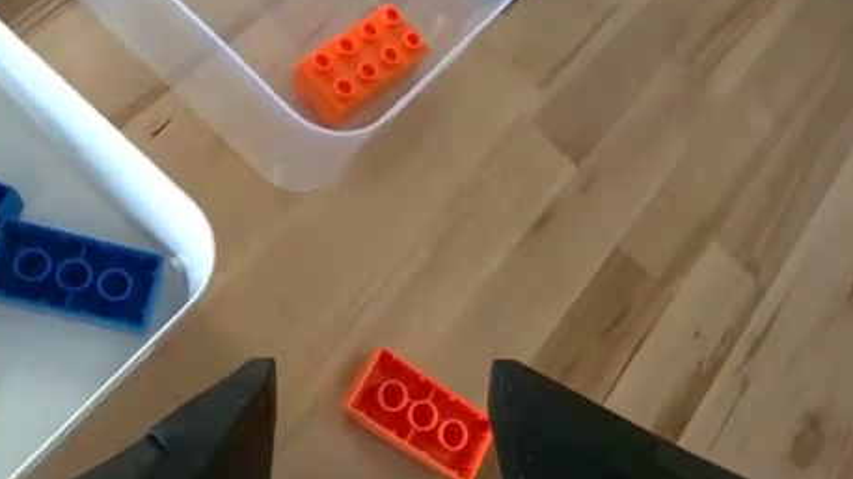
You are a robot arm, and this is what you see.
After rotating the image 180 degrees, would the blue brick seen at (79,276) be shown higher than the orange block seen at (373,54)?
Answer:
yes
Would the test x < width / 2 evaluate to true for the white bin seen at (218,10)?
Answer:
yes
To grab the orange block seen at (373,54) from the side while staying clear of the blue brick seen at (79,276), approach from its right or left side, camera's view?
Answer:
right
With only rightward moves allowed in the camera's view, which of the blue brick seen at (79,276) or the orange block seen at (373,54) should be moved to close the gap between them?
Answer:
the blue brick
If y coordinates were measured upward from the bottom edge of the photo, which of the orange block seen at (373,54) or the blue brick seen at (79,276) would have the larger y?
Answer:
the orange block
